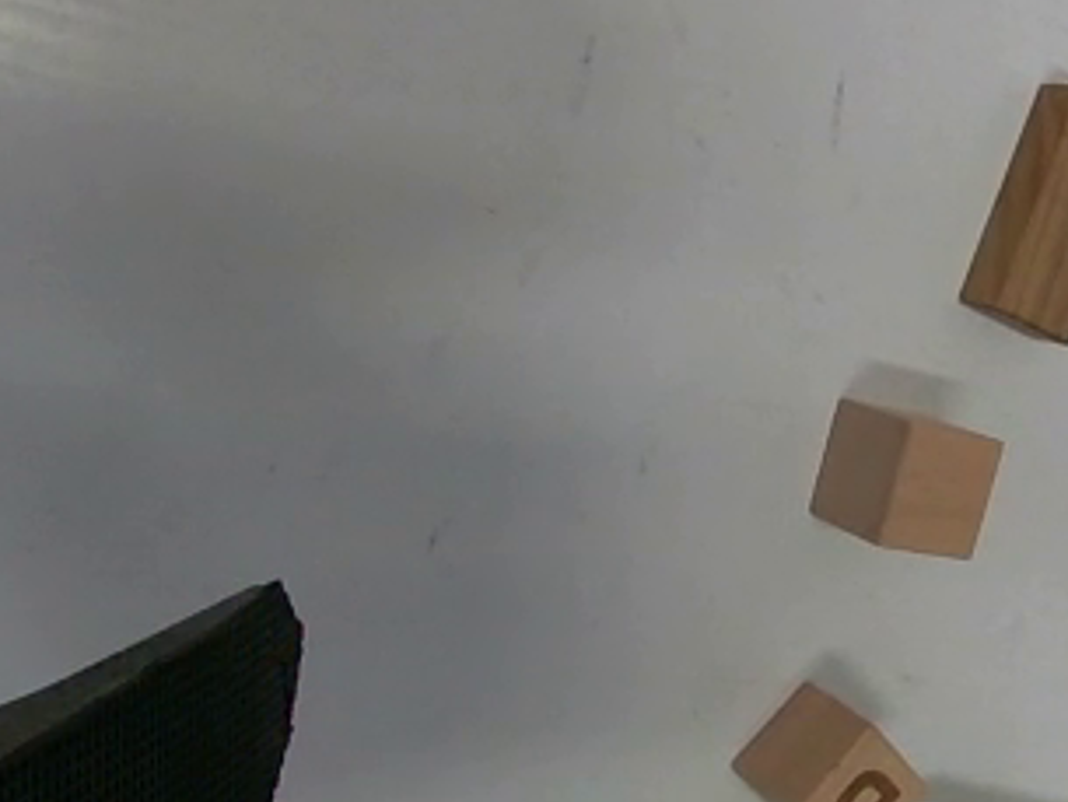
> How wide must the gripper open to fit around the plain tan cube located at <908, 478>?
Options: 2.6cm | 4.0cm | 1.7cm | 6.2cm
4.0cm
